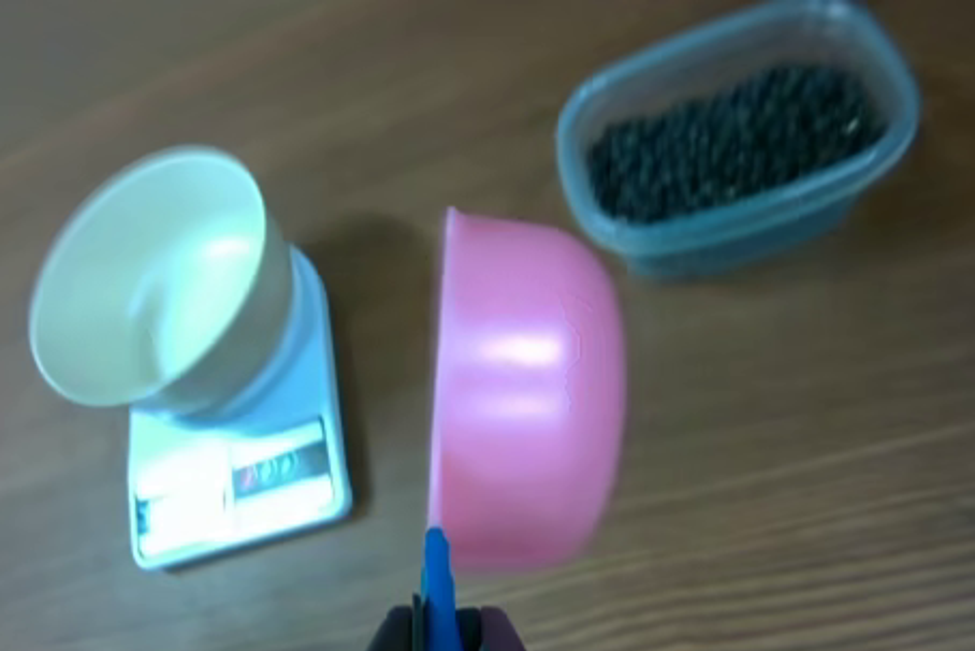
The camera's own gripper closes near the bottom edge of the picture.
[INFO] lateral and vertical fingertip move to the pink scoop: 0.009 m to the right / 0.030 m up
[INFO] end effector lateral offset to the white scale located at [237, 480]: 0.132 m to the left
[INFO] end effector lateral offset to the bowl located at [705, 243]: 0.121 m to the right
[INFO] the white scale forward distance from tips along the approach axis: 0.292 m
[INFO] the pink scoop depth estimate: 0.109 m
